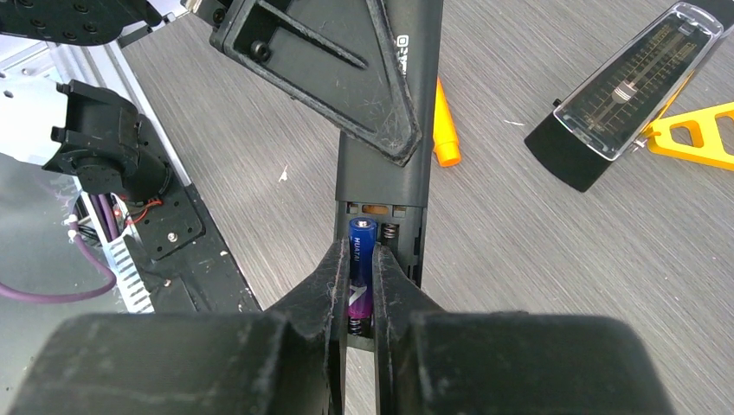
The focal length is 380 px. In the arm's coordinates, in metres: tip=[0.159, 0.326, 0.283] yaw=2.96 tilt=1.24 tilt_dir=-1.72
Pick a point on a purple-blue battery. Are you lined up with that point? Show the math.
Purple-blue battery: pixel (363, 226)
Going straight down, the gripper lands at: (385, 312)
Gap right in the image ≈ 0.002 m
Gap up in the image ≈ 0.005 m
Image right, in the arm's axes = (cos(yaw), sin(yaw)) = (cos(2.96), sin(2.96)) = (-0.984, 0.181)
Image up, in the arm's axes = (-sin(yaw), cos(yaw)) = (-0.181, -0.984)
Move = gap right × image right + gap up × image up = 0.002 × (-0.984, 0.181) + 0.005 × (-0.181, -0.984) = (-0.003, -0.005) m
New position = tip + move = (0.159, 0.326) + (-0.003, -0.005) = (0.156, 0.321) m
Distance to move = √((-0.003)² + (-0.005)²) = 0.006 m
Lined up (within 0.02 m)? 0.006 < 0.02, so yes
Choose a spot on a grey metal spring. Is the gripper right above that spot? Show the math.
Grey metal spring: pixel (357, 328)
Going straight down, the gripper lands at: (385, 312)
Gap right in the image ≈ -0.001 m
Gap up in the image ≈ -0.030 m
Image right, in the arm's axes = (cos(yaw), sin(yaw)) = (cos(2.96), sin(2.96)) = (-0.984, 0.181)
Image up, in the arm's axes = (-sin(yaw), cos(yaw)) = (-0.181, -0.984)
Move = gap right × image right + gap up × image up = -0.001 × (-0.984, 0.181) + (-0.030) × (-0.181, -0.984) = (0.006, 0.029) m
New position = tip + move = (0.159, 0.326) + (0.006, 0.029) = (0.165, 0.355) m
Distance to move = √(0.006² + 0.029²) = 0.030 m
Lined up (within 0.02 m)? 0.030 ≥ 0.02, so no
